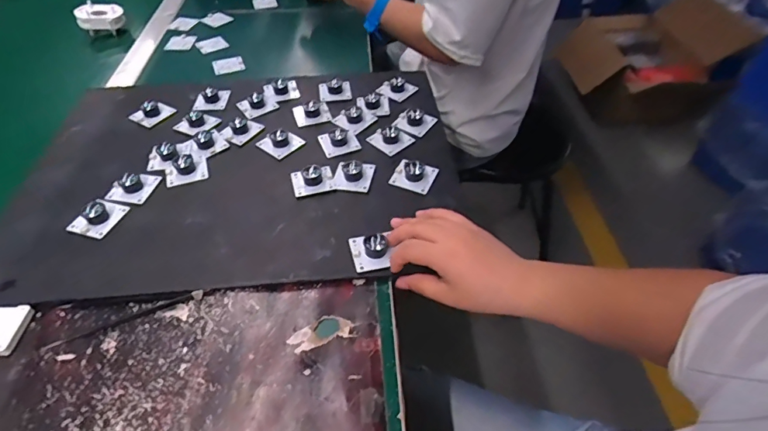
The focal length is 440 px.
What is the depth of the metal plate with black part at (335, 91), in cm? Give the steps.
Edges: (318, 90), (351, 90)
Real size ≈ 4.5 cm
Apparent size = 351 - 318 = 33 px
Distance from the camera = focal length · real size / apparent size = 440 · 4.5 / 33 = 60.0 cm
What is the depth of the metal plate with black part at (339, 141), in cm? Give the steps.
Edges: (322, 149), (355, 135)
Real size ≈ 4.3 cm
Apparent size = √((355 - 322)² + (149 - 135)²) = 36 px
Distance from the camera = focal length · real size / apparent size = 440 · 4.3 / 36 = 52.6 cm
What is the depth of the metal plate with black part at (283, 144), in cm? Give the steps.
Edges: (255, 145), (305, 142)
Real size ≈ 6.0 cm
Apparent size = √((305 - 255)² + (145 - 142)²) = 50 px
Distance from the camera = focal length · real size / apparent size = 440 · 6.0 / 50 = 52.8 cm
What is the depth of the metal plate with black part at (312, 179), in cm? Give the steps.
Edges: (292, 184), (333, 175)
Real size ≈ 4.6 cm
Apparent size = √((333 - 292)² + (184 - 175)²) = 42 px
Distance from the camera = focal length · real size / apparent size = 440 · 4.6 / 42 = 48.2 cm
